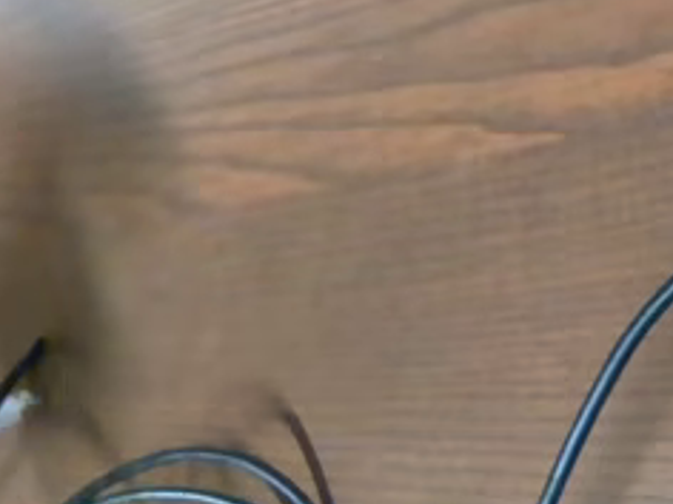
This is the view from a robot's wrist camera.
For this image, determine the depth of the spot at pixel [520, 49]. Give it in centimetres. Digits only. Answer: 29.2
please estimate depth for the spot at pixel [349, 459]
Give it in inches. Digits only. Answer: 12.0
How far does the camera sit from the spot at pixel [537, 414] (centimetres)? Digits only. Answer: 25.3
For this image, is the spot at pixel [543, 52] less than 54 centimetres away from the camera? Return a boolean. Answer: true
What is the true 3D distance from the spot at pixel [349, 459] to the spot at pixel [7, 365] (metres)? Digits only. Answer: 0.246
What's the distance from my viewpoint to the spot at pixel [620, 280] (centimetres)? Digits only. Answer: 24.3
